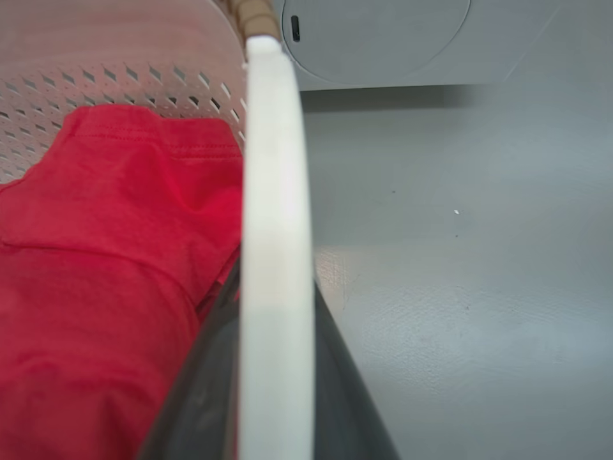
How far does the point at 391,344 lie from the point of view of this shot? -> Its depth is about 19.7 centimetres.
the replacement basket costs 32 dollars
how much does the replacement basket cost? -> it costs 32 dollars.
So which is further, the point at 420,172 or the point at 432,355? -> I think the point at 420,172.
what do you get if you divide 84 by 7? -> 84 divided by 7 is 12.
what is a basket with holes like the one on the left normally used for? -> holding laundry
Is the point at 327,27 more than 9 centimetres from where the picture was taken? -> Yes.
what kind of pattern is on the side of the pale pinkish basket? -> rows of small diamond-shaped holes
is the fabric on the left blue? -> no, it's red
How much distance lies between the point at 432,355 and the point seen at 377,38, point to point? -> Roughly 21.0 centimetres.
